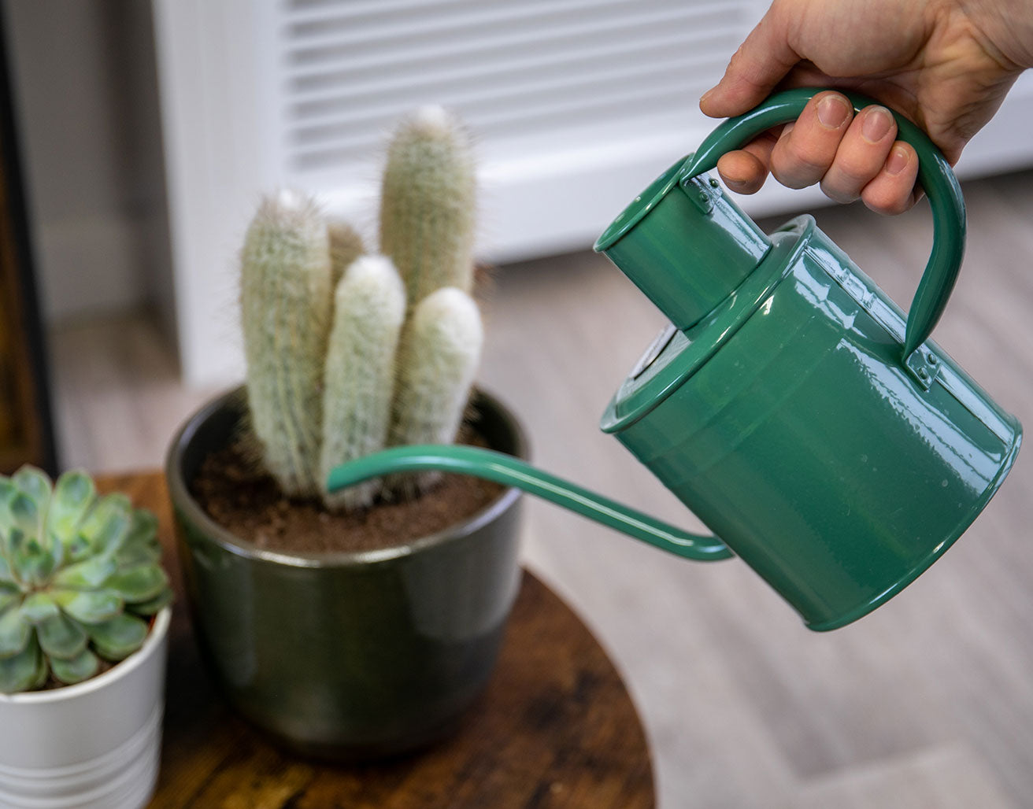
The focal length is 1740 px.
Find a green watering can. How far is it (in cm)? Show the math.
Location: (784, 394)
Edge pixels: (598, 249), (986, 497)
Apparent span = sqrt((986 - 598)^2 + (497 - 249)^2) = 460 px
Real span: about 15.9 cm
Depth = focal length * real span / apparent span = 1740 * 15.9 / 460 = 60.1 cm
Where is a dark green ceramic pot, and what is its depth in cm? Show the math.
Location: (349, 612)
Edge pixels: (185, 581), (501, 640)
Apparent span = sqrt((501 - 185)^2 + (640 - 581)^2) = 321 px
Real span: about 13.7 cm
Depth = focal length * real span / apparent span = 1740 * 13.7 / 321 = 74.3 cm
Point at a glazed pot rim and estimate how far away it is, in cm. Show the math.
Location: (327, 559)
Edge pixels: (168, 490), (509, 506)
Apparent span = sqrt((509 - 168)^2 + (506 - 490)^2) = 341 px
Real span: about 14.3 cm
Depth = focal length * real span / apparent span = 1740 * 14.3 / 341 = 73.0 cm
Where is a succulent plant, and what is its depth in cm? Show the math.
Location: (364, 318)
Edge pixels: (303, 494), (439, 108)
Apparent span = sqrt((439 - 303)^2 + (494 - 108)^2) = 409 px
Real span: about 17.8 cm
Depth = focal length * real span / apparent span = 1740 * 17.8 / 409 = 75.7 cm
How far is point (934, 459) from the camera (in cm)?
60.0
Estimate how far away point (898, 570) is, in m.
0.608
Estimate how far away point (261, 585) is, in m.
0.717
